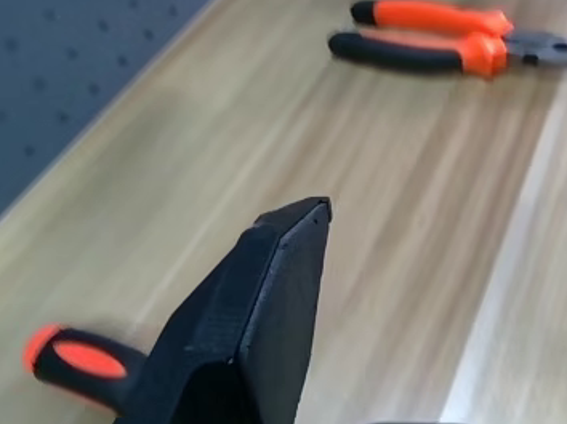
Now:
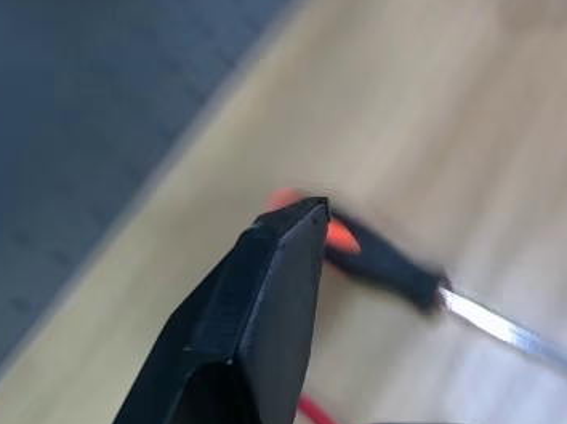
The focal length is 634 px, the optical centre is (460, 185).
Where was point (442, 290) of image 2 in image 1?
hidden
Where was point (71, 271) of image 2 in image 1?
out of view
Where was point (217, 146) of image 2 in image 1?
out of view
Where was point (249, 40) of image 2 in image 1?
[29, 172]
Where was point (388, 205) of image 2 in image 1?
hidden
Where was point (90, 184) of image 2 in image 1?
out of view
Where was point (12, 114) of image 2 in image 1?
out of view
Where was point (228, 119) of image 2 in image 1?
out of view
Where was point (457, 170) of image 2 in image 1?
hidden
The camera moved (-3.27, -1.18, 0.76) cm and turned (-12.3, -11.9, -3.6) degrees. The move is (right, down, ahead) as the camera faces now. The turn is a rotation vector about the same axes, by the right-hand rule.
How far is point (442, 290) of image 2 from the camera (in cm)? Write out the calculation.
Same point in image 1: hidden, so can't triangulate
Estimated depth ≈ 26.5 cm
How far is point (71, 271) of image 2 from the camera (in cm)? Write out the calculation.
Same point in image 1: out of view, so can't triangulate
Estimated depth ≈ 28.9 cm
